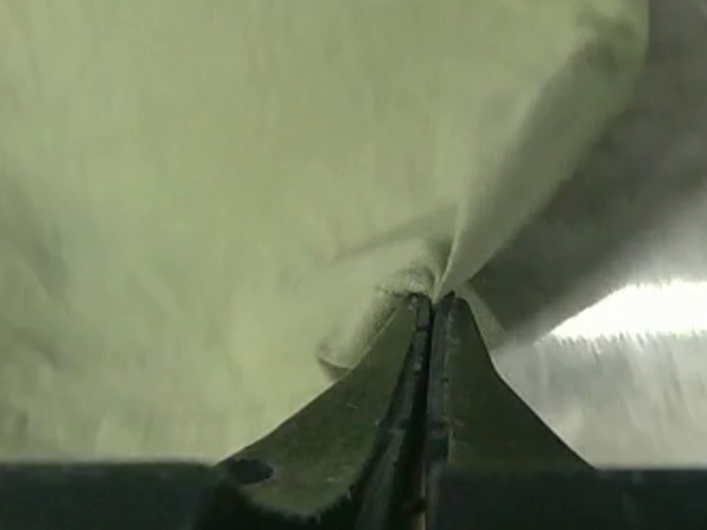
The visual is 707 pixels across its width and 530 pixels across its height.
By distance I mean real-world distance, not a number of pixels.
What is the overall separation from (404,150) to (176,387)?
0.595 feet

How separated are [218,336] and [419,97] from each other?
0.16m

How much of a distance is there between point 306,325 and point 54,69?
0.649 ft

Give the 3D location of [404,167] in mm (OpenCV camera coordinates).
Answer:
(16, -30, 253)

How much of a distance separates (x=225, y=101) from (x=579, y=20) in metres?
0.16

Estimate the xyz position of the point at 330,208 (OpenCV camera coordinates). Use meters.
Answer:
(-0.007, -0.019, 0.287)

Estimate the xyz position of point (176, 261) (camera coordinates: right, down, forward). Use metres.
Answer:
(-0.074, -0.002, 0.371)

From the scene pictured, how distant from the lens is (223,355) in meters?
0.36

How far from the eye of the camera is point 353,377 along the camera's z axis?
0.10m

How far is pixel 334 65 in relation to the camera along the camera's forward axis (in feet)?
0.89

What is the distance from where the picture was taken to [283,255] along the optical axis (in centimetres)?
31.5

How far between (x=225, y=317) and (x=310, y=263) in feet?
0.22

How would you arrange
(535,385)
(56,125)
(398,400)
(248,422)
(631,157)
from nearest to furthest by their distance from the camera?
(398,400) → (631,157) → (535,385) → (248,422) → (56,125)

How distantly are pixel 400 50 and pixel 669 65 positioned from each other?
0.08 meters

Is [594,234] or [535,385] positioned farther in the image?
[535,385]

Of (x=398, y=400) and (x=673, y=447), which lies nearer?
(x=398, y=400)

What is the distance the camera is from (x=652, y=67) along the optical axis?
0.687ft

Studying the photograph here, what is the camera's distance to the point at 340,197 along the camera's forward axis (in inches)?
11.10

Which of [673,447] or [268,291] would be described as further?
[268,291]

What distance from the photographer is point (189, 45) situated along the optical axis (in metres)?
0.33

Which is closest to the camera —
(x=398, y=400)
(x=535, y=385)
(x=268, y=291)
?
(x=398, y=400)

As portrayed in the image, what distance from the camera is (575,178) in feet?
0.77

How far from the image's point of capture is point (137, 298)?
1.302 ft
